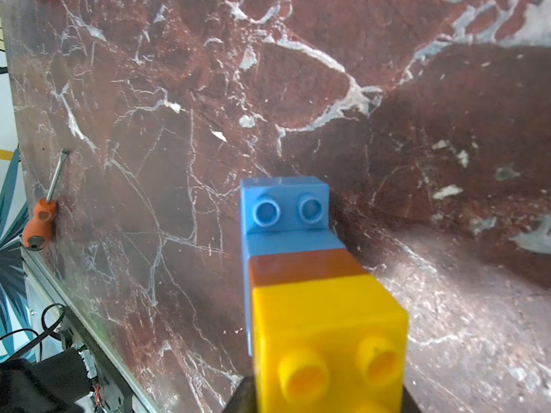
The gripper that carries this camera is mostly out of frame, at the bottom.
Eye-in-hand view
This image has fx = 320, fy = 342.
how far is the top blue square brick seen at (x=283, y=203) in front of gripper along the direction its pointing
about 0.04 meters
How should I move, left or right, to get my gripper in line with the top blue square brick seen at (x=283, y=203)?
left
